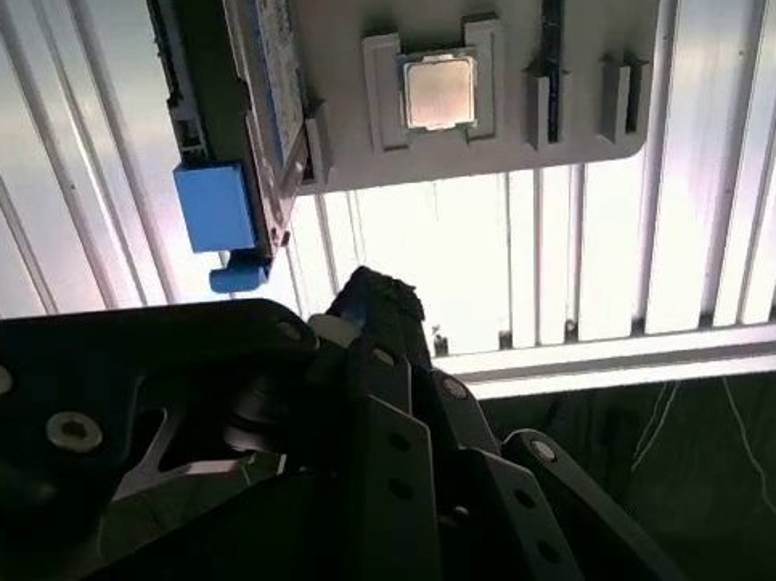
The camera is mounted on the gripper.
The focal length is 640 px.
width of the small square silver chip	3.3 cm
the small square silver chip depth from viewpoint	30.0 cm
